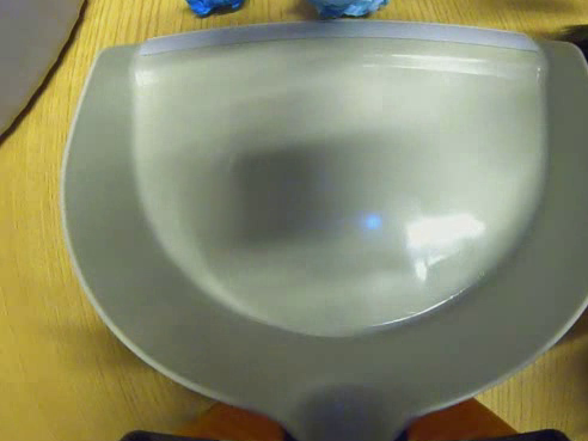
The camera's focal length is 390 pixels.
depth to pixel (347, 294):
0.123 metres
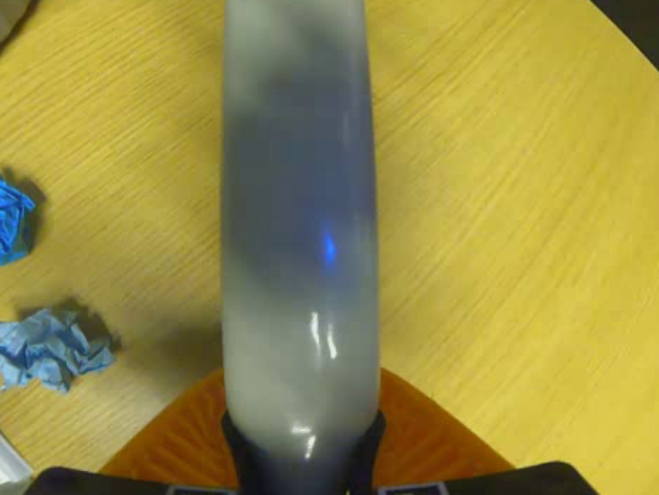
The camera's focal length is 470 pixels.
depth to pixel (319, 244):
0.089 metres
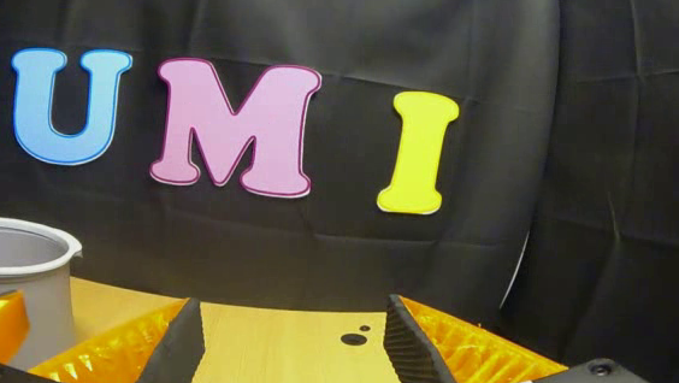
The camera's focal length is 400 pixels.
depth to the bin at (0, 274):
0.267 metres
